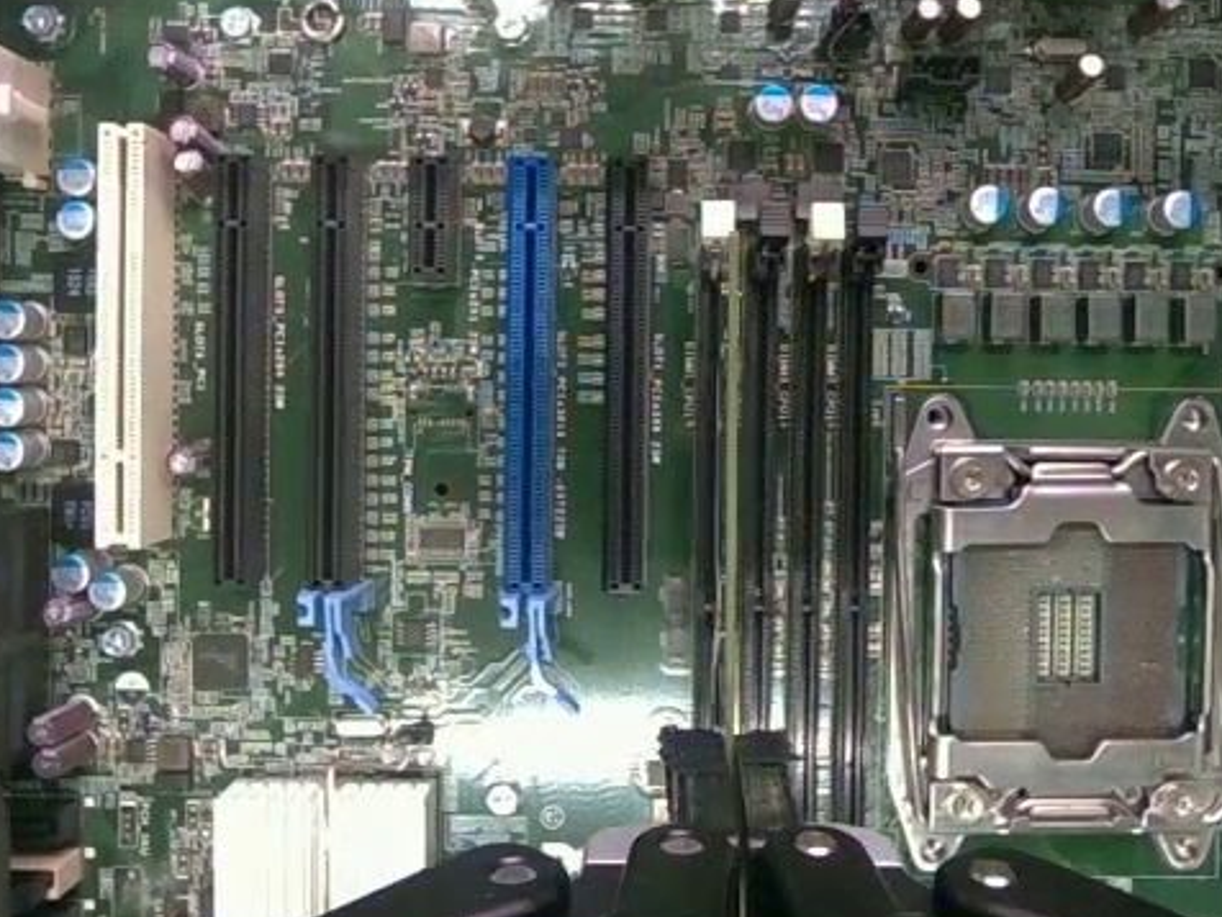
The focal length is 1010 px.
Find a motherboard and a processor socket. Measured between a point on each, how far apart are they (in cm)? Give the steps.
Motherboard: pixel (568, 368), depth ≈ 21.8 cm
Processor socket: pixel (1066, 604), depth ≈ 21.8 cm
Gap across the image ≈ 11.9 cm
Depth gap = 21.8 - 21.8 = 0.0 cm
Straight-line distance = √(gap across the image² + depth gap²) = √(11.9² + 0.0²) = 11.9 cm
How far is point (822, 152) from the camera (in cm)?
21.9
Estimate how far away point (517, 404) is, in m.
0.21
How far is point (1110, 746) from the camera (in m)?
0.22
